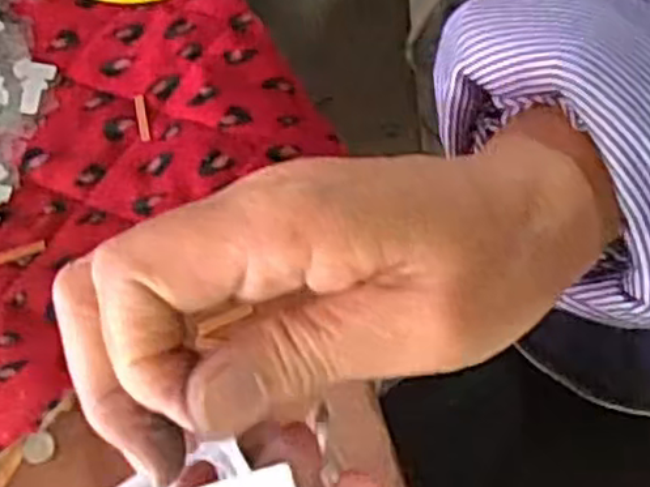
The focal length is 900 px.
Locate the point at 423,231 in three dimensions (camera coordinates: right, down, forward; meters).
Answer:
(0.023, -0.003, 0.211)

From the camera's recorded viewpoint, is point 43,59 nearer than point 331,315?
No

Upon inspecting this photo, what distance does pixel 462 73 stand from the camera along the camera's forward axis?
288 millimetres

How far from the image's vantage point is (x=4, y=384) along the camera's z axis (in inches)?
13.21

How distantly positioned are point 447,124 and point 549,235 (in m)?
0.08

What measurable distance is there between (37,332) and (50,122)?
9.2 centimetres

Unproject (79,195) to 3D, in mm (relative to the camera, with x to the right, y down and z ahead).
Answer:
(-99, -19, 367)

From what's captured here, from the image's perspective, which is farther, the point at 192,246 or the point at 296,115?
the point at 296,115

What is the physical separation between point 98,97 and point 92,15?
0.136ft

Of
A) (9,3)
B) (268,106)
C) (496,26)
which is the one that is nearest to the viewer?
(496,26)

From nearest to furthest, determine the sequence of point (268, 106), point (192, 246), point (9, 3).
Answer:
point (192, 246) → point (268, 106) → point (9, 3)

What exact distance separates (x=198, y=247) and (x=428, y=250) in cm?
5.3

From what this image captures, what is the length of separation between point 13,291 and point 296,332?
183 mm

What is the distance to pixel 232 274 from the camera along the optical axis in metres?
0.21

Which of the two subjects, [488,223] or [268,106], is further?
[268,106]

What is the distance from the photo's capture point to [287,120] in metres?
0.36

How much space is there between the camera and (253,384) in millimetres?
213

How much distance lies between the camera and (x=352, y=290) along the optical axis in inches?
8.48

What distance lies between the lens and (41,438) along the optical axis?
333 millimetres

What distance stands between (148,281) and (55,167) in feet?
0.60

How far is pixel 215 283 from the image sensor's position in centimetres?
20.9

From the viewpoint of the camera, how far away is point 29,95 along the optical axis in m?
0.39

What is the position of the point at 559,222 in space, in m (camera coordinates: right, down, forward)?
(0.061, -0.005, 0.232)
